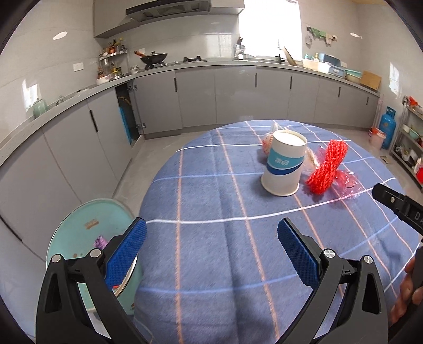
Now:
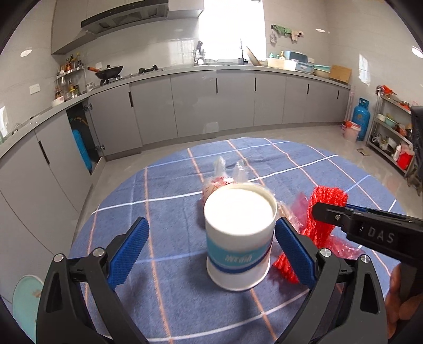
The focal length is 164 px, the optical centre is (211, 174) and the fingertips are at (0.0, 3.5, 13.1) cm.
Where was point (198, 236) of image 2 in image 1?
[259, 165]
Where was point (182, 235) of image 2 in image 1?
[250, 164]
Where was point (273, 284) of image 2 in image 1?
[307, 195]
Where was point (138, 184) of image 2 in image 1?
[214, 136]
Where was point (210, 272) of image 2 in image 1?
[264, 183]
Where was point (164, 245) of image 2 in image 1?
[239, 167]
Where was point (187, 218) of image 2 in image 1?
[252, 156]
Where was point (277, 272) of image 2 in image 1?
[309, 189]
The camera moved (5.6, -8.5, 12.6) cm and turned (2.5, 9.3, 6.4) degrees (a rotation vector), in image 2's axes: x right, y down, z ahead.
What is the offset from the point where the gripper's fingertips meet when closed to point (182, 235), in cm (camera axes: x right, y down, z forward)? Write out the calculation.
Match in image 1: (250, 164)
Lens distortion: too large to triangulate
Depth by eye: about 18.5 cm
Right of the camera: about -3.5 cm
Down from the camera: about 7.4 cm
From the fingertips = (right, down, depth) - fingertips = (-3.5, 7.4, 18.5) - (0.0, 3.5, 13.1) = (-3.5, 3.9, 5.4) cm
Between the fingers? no
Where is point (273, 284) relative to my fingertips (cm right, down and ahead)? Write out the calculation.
Match in image 1: (307, 195)
Lens distortion: too large to triangulate
Depth by eye: about 13.0 cm
Right of the camera: about 6.3 cm
Down from the camera: about 11.3 cm
From the fingertips = (right, down, depth) - fingertips = (6.3, 11.3, 13.0) - (0.0, 3.5, 13.1) = (6.3, 7.8, -0.1) cm
Between the fingers? no
